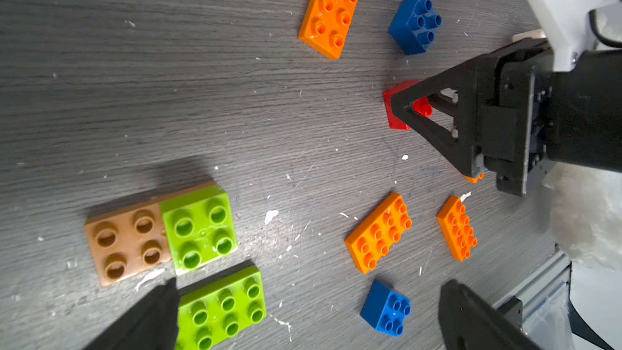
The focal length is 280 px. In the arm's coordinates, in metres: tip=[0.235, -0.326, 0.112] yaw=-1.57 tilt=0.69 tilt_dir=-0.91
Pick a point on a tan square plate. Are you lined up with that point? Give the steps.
Tan square plate: at (129, 239)
Where the gripper would land if it went straight down: (236, 237)
Error right in the image ≈ -0.047 m
Error up in the image ≈ 0.001 m
Image right, in the arm's axes = (cos(yaw), sin(yaw)) = (cos(-1.57), sin(-1.57)) = (0.001, -1.000)
Image up, in the arm's axes = (-sin(yaw), cos(yaw)) = (1.000, 0.001)
Move = error right * image right + error up * image up = -0.047 * (0.001, -1.000) + 0.001 * (1.000, 0.001) = (0.001, 0.047) m
Target = tip + move = (0.235, -0.326) + (0.001, 0.047) = (0.236, -0.279) m
Length of the move = sqrt(0.001^2 + 0.047^2) = 0.047 m
Lined up (within 0.02 m)? 0.047 >= 0.02, so no
